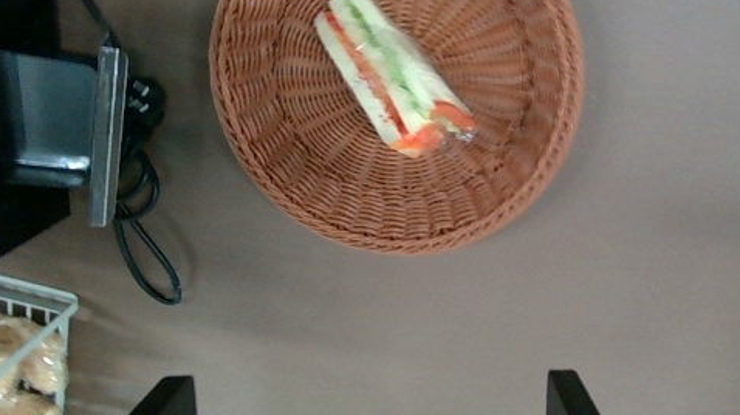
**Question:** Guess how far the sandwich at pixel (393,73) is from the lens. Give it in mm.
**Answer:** 422 millimetres

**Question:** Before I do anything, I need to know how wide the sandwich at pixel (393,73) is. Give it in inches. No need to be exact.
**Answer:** 2 inches

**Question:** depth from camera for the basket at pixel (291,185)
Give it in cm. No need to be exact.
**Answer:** 52 centimetres

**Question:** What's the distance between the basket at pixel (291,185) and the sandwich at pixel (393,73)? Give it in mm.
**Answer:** 159 millimetres

